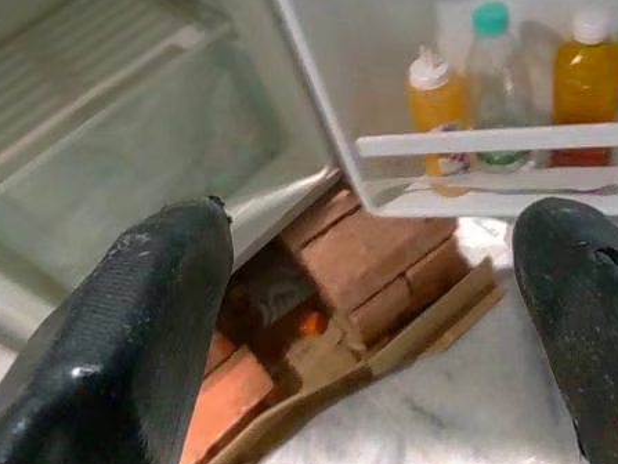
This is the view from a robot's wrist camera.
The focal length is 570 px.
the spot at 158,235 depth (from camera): 7.7 cm
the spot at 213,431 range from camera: 79.4 cm
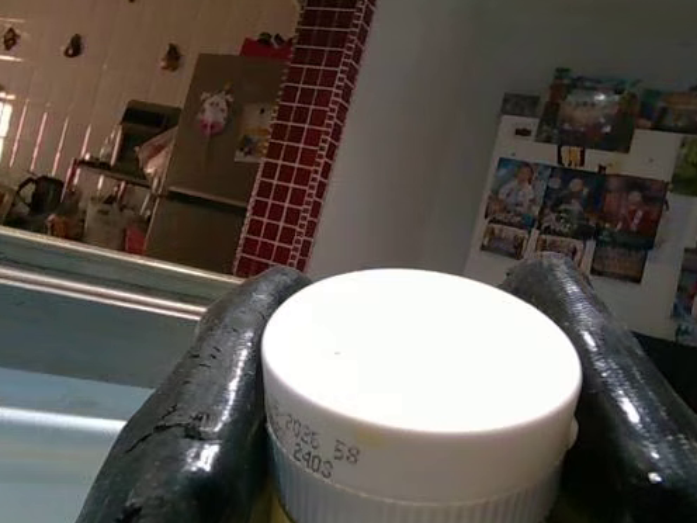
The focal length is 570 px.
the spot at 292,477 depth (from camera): 6.2 cm
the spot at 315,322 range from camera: 7.0 cm
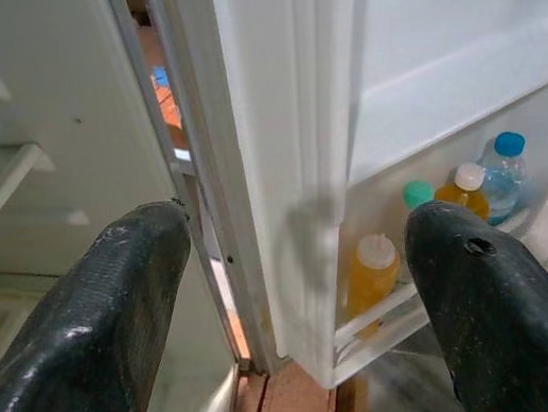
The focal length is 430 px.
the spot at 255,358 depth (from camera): 58.2 cm
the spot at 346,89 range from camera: 21.6 cm
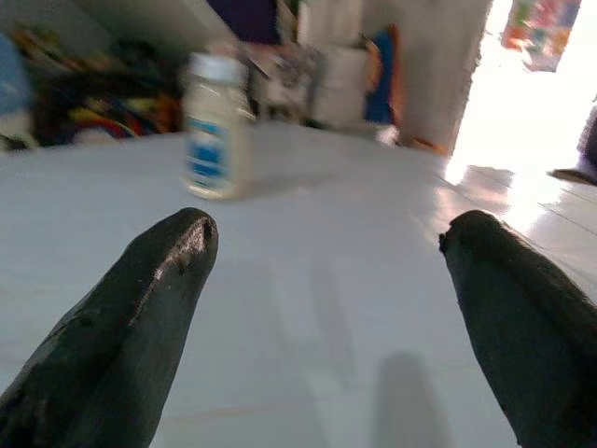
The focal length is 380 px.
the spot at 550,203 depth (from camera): 53.0 cm
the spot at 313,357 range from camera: 19.8 cm
